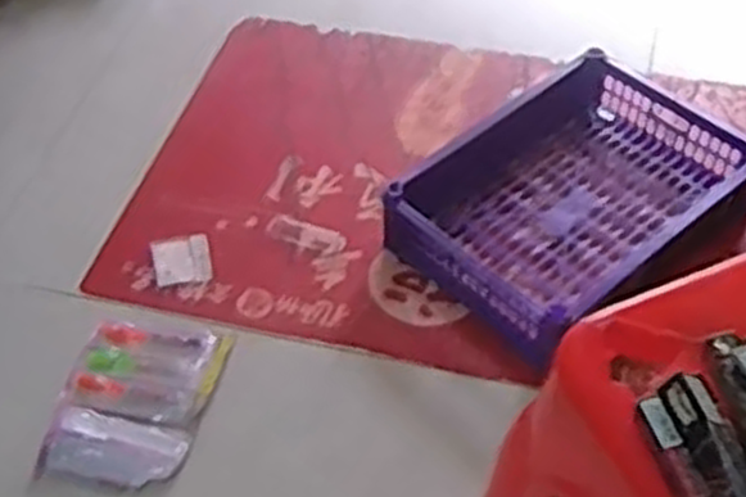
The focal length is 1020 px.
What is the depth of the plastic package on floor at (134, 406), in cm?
117.5
